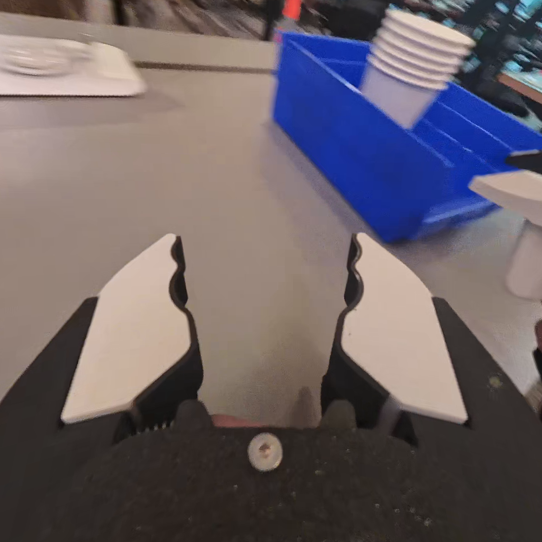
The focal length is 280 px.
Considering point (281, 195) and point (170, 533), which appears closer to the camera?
point (170, 533)

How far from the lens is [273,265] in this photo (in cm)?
24.5

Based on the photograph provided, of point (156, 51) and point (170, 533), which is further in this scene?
point (156, 51)

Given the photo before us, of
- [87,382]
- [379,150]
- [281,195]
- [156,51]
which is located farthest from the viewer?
[156,51]

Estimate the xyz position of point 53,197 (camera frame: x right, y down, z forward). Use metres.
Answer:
(-0.181, -0.062, 0.232)

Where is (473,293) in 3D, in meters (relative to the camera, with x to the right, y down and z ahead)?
(0.199, 0.021, 0.282)

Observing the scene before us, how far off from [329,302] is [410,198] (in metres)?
0.118

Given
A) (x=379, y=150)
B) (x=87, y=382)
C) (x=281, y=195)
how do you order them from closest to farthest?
1. (x=87, y=382)
2. (x=379, y=150)
3. (x=281, y=195)

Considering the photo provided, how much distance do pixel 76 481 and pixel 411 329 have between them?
78 mm

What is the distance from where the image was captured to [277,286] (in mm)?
233

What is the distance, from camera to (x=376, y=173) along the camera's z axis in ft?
0.894

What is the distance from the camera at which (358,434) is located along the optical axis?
5.3cm

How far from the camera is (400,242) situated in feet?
1.000

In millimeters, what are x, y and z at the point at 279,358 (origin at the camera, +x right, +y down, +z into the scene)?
(6, 59, 199)

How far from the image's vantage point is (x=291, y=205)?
299mm

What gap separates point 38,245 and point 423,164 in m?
0.300

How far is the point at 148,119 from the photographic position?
0.333 meters

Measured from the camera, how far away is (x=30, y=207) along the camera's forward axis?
0.222 metres

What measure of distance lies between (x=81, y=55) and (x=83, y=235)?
1.085 ft

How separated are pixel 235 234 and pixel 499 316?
0.851 ft

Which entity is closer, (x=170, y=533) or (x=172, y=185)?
(x=170, y=533)

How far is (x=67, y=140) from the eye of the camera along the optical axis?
0.913 ft

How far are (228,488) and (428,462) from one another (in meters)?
0.033
